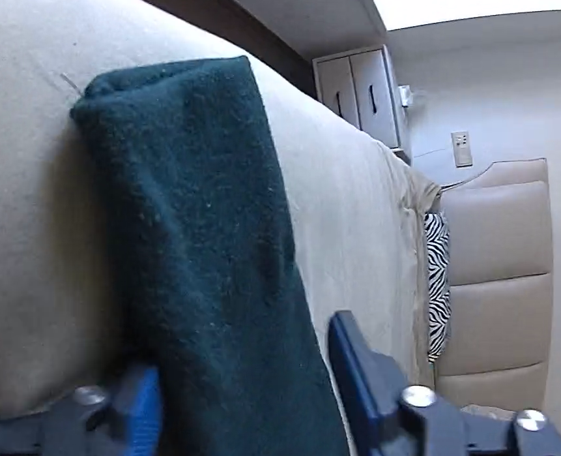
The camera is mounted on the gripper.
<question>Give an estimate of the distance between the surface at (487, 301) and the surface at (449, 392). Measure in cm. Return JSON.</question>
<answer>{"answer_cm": 48}</answer>
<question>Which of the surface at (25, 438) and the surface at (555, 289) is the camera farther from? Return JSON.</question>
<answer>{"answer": "surface at (555, 289)"}</answer>
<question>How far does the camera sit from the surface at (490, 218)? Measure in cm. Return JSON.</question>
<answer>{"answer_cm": 186}</answer>
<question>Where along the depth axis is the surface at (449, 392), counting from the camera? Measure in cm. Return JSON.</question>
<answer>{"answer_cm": 173}</answer>
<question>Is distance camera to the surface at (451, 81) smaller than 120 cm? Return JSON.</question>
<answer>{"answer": false}</answer>
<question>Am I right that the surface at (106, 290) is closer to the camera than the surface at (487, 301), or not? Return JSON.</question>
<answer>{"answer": true}</answer>
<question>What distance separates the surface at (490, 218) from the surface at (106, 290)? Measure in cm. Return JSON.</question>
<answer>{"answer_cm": 209}</answer>
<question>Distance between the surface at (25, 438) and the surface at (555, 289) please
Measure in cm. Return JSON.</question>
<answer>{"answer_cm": 235}</answer>
